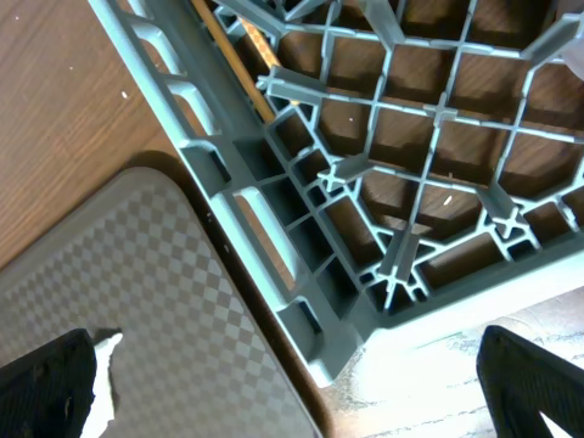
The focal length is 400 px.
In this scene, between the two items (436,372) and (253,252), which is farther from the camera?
(436,372)

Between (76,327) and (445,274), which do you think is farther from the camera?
(76,327)

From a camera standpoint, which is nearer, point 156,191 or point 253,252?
point 253,252

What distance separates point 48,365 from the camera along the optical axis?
0.252ft

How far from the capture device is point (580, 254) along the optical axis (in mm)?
209

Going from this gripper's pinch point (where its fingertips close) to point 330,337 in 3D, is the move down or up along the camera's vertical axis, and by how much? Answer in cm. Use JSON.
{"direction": "down", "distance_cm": 2.9}

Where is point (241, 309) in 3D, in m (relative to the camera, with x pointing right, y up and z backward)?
(-0.042, -0.074, -0.322)

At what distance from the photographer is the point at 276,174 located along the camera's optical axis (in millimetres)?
259

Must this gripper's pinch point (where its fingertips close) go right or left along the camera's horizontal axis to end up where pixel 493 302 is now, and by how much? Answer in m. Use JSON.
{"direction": "right", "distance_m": 0.119}

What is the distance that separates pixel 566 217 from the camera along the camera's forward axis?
0.716 feet

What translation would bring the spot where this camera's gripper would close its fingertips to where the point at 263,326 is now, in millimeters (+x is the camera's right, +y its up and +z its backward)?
(-20, -53, -226)

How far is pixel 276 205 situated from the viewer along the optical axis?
0.781ft

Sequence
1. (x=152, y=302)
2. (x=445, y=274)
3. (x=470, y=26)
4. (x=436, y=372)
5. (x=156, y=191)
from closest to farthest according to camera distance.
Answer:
(x=470, y=26)
(x=445, y=274)
(x=436, y=372)
(x=156, y=191)
(x=152, y=302)

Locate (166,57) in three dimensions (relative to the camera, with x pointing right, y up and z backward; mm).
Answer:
(-75, 96, -231)

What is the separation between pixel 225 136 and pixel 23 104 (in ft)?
0.88

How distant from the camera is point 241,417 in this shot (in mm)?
345

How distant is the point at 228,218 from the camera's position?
0.20m

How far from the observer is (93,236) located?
36.4 cm

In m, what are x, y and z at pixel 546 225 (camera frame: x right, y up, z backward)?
(0.148, -0.004, -0.233)

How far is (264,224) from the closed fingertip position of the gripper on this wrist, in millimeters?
137

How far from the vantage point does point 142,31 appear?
0.711 ft

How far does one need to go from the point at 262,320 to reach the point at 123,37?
0.22m

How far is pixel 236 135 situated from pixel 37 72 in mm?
249

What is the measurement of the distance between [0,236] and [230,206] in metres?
0.36

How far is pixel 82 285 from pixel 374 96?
32.7cm

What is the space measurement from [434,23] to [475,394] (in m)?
0.24

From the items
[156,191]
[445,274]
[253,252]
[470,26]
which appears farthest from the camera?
[156,191]
